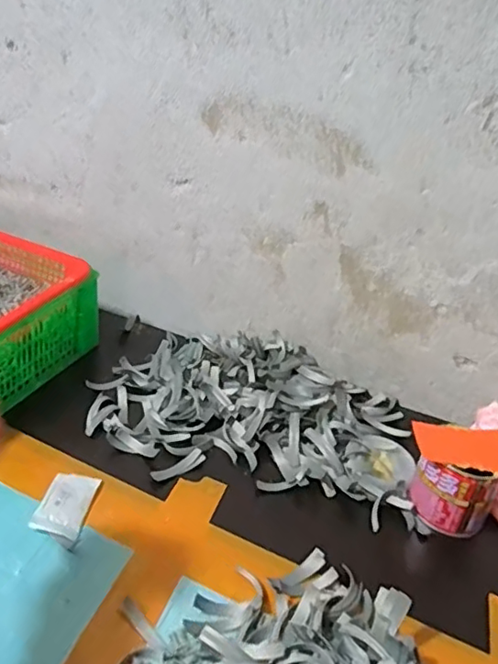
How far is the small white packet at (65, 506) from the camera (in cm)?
47.4
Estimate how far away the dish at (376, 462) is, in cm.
54.2
